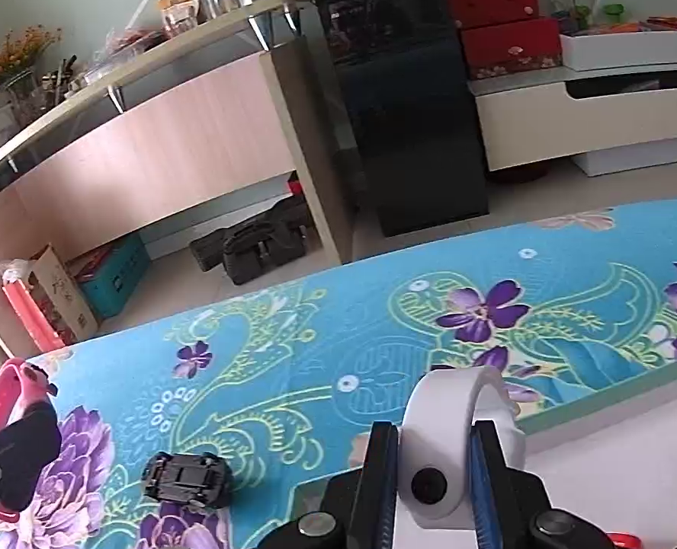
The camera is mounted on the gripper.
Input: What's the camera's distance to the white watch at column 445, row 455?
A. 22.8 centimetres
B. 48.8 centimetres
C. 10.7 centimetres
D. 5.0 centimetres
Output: C
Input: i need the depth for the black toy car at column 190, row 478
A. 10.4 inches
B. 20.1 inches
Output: A
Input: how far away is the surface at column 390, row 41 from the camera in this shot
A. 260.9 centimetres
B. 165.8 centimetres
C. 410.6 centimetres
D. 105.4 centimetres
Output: D
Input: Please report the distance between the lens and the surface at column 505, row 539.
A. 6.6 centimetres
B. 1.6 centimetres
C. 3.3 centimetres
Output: A
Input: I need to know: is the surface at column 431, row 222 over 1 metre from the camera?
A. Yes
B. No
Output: A
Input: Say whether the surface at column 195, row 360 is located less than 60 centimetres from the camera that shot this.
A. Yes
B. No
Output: A
